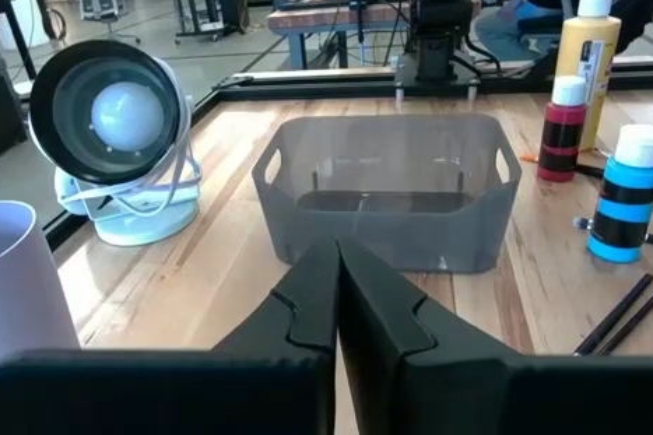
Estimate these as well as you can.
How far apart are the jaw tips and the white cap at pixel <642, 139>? 29.4 cm.
